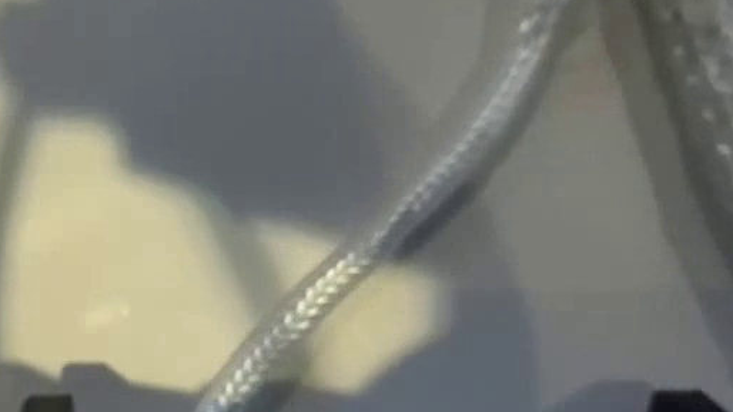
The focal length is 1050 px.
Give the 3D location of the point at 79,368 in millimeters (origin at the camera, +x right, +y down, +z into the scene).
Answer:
(-50, 28, 175)

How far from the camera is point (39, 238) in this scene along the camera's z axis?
0.575 feet

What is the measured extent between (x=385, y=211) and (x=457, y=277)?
1.6 cm

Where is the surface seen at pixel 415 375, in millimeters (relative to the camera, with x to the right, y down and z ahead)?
(8, 28, 174)

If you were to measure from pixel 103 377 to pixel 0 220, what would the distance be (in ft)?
0.11

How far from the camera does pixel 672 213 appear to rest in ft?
0.56

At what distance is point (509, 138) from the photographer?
6.75 inches

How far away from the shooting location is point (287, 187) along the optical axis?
0.17 metres

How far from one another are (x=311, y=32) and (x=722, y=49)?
5.9 cm

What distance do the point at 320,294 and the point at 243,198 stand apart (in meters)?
0.02

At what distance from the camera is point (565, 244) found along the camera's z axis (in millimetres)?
172

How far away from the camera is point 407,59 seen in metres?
0.17

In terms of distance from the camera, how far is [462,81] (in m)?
0.17

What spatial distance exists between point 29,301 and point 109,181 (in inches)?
1.01

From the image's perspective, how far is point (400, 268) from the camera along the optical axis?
0.17 meters

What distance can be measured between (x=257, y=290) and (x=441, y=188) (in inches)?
1.33

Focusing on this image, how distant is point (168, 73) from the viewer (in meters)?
0.17

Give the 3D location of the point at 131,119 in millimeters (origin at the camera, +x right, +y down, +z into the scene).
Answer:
(-39, -15, 174)
